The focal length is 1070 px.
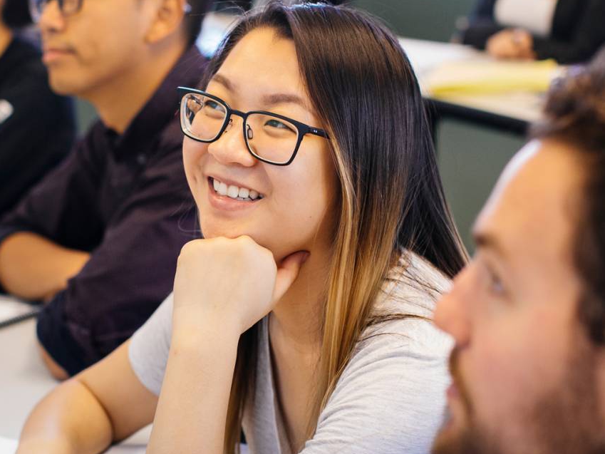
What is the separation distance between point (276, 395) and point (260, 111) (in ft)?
1.01

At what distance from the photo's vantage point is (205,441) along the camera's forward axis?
3.13 feet

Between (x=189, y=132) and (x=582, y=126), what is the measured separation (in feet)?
1.69

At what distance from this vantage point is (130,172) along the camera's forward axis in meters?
1.69

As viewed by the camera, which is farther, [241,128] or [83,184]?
[83,184]

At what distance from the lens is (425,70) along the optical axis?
10.3 ft

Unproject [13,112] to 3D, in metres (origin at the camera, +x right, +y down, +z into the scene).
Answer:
(-0.56, -0.22, 2.05)

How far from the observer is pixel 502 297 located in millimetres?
687

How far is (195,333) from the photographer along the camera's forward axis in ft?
3.19

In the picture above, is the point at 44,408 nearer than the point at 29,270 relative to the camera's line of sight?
Yes

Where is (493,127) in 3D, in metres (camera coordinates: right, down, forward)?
(0.45, -0.24, 2.60)

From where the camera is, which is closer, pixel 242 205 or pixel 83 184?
pixel 242 205

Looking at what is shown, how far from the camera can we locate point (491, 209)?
70cm

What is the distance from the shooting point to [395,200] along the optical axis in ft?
3.48

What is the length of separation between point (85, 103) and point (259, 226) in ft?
8.23

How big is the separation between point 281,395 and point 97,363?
0.29m

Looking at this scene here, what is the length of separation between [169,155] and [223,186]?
0.51 meters

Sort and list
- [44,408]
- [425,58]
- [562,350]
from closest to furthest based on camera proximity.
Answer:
[562,350] → [44,408] → [425,58]

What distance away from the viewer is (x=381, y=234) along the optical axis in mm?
1056

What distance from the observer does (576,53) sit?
11.0 feet

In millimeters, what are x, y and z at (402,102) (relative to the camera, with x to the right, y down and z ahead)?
(97, -121, 1059)

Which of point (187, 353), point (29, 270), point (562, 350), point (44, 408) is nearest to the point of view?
point (562, 350)
